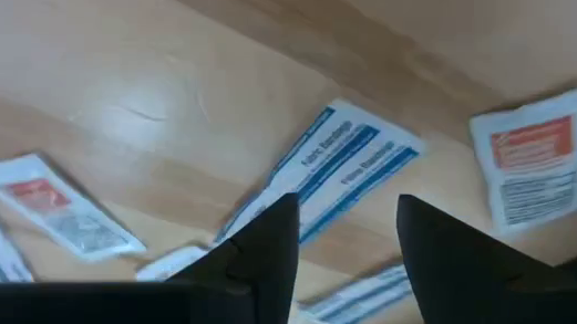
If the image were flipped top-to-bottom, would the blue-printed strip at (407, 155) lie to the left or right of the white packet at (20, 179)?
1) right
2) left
1
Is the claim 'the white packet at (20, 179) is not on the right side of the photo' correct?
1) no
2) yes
2
